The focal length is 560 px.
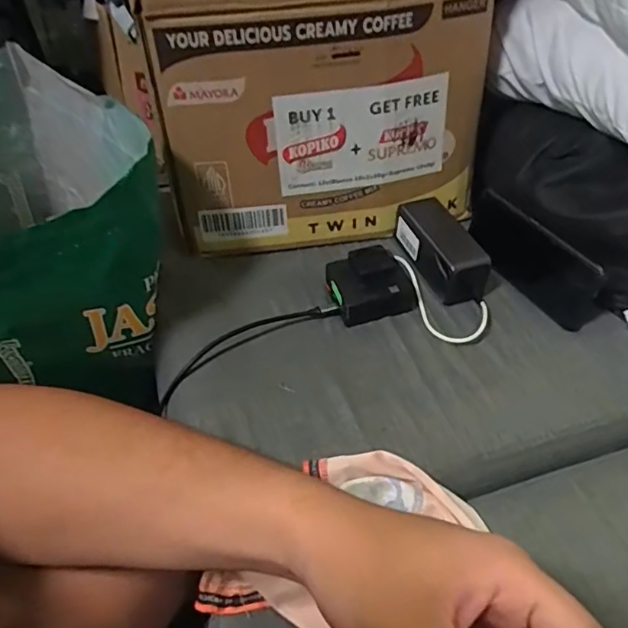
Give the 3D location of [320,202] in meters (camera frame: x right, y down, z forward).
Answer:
(0.007, -0.126, 0.633)

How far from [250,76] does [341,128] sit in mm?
106

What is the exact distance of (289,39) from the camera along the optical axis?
0.510 meters

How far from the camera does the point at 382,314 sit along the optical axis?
583 millimetres

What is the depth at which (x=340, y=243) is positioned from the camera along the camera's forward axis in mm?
675

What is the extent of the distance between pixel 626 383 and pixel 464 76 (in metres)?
0.352

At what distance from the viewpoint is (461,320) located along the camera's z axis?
610 mm

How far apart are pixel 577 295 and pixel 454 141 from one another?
21.8 centimetres

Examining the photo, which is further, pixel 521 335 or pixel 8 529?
pixel 521 335

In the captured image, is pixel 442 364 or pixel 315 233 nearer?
pixel 442 364

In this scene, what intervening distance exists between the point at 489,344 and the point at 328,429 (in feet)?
0.625

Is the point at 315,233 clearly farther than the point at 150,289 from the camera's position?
Yes

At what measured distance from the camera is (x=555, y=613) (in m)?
0.201

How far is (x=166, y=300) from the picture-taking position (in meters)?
0.607

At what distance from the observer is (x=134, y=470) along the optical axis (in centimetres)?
28.2

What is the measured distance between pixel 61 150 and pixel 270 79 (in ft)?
0.872

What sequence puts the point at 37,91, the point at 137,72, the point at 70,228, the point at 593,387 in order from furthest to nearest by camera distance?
1. the point at 137,72
2. the point at 37,91
3. the point at 593,387
4. the point at 70,228

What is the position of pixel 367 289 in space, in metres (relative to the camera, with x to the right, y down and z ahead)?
(0.054, -0.025, 0.573)

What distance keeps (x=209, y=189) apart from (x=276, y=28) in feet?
0.586

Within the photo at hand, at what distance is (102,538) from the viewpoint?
0.953 ft

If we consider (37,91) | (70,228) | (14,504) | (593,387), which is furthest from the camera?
(37,91)

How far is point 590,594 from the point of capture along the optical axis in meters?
0.386

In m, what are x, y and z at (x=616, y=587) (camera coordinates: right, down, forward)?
(0.211, 0.190, 0.389)
